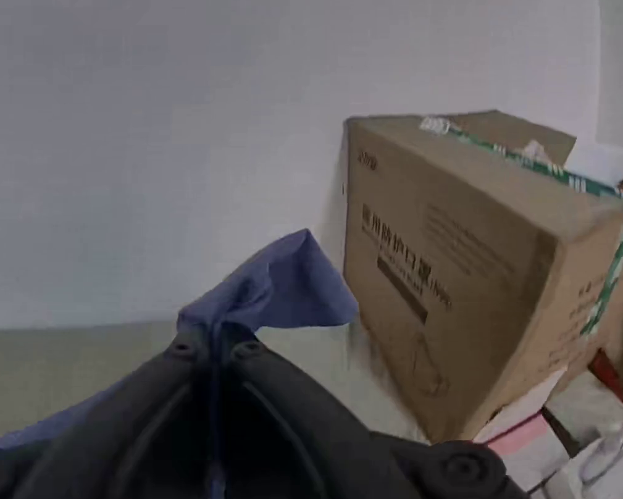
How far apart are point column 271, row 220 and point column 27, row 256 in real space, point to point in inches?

26.0 in

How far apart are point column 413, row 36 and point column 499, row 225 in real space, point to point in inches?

23.0 in

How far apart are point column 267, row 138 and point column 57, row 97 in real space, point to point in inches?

19.4 in

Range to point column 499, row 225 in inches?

18.2 in.

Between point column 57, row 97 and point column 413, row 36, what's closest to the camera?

Point column 57, row 97 is closest.

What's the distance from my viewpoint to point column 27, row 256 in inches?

27.7 in, roughly.

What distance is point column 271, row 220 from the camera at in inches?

It's roughly 35.2 in from the lens.

